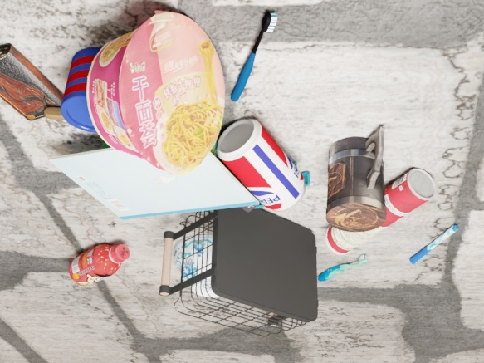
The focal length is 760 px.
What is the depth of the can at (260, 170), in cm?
104.3
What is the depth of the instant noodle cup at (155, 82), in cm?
87.5
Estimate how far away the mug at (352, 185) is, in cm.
102.9
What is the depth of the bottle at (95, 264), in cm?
139.2
